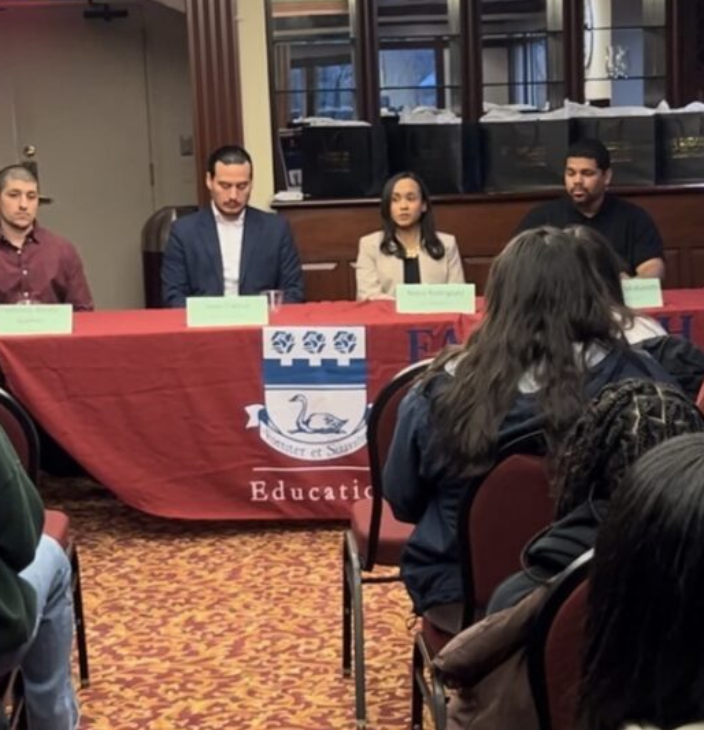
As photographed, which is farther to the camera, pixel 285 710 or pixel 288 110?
pixel 288 110

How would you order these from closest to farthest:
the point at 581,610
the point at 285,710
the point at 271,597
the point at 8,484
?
the point at 581,610 < the point at 8,484 < the point at 285,710 < the point at 271,597

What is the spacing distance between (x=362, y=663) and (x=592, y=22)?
17.7 ft

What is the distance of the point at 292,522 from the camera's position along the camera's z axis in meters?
4.57

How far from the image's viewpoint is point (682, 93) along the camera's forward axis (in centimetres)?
754

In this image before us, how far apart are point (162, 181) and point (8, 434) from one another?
17.7ft

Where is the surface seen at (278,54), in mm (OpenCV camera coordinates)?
(-411, -1738, 7580)

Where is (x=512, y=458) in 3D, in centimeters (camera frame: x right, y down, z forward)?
(27, 15, 227)

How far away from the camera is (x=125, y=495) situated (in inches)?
175

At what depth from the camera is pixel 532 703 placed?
5.16ft

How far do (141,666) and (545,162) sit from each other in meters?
3.65

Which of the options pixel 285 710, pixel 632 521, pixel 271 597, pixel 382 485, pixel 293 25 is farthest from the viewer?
pixel 293 25

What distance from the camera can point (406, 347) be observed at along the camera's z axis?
4306 mm

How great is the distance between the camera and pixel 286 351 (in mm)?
4284

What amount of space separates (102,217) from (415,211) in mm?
3927

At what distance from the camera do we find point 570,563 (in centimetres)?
160

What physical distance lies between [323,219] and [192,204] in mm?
2154

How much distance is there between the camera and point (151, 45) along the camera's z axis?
26.8ft

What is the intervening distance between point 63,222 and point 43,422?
4169mm

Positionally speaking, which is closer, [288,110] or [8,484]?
[8,484]

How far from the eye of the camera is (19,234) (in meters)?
4.76

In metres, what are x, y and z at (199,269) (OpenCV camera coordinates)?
(-0.55, -0.34, 4.92)

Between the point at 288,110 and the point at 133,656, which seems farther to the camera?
the point at 288,110
